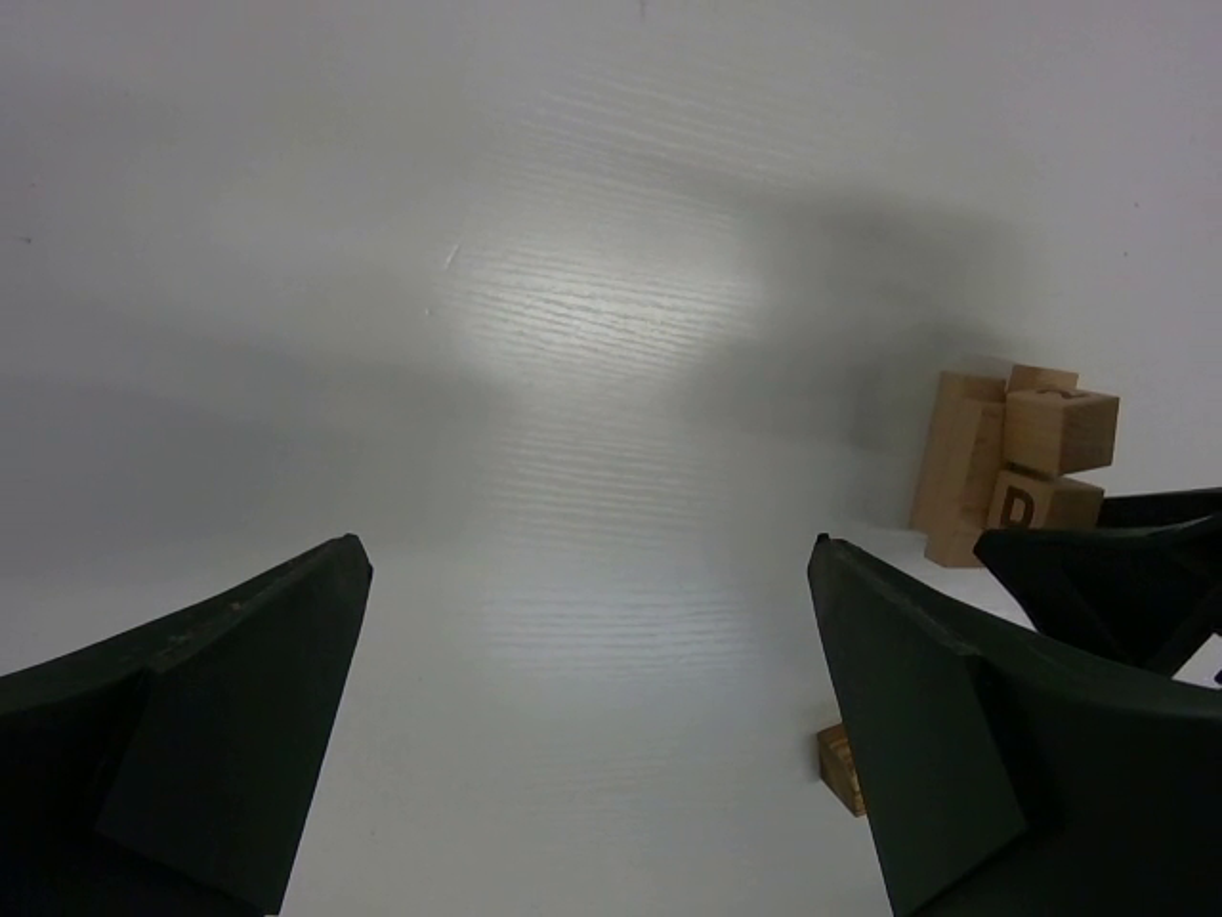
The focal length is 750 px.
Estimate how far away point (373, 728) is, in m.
0.29
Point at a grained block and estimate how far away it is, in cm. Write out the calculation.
Pixel: (1058, 428)
Edges: (1057, 477), (1063, 391)
Size in pixels = √((1063 - 1057)² + (477 - 391)²) = 86 px
True size ≈ 3.5 cm
Distance from the camera = focal length × true size / size in pixels = 750 × 3.5 / 86 = 30.5 cm
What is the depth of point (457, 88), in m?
0.25
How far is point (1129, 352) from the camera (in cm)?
37.2
